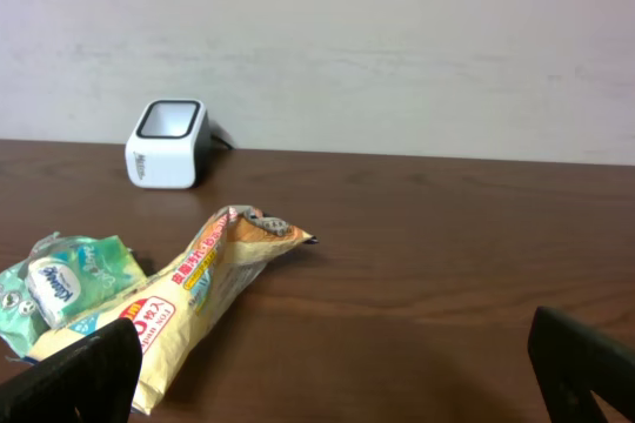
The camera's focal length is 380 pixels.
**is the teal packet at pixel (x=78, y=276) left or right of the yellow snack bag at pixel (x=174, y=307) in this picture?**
left

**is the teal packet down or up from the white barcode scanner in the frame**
down

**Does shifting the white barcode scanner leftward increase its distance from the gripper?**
Yep.

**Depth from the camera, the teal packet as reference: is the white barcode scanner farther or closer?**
farther

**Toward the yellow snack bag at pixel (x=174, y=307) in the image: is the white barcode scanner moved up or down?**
down

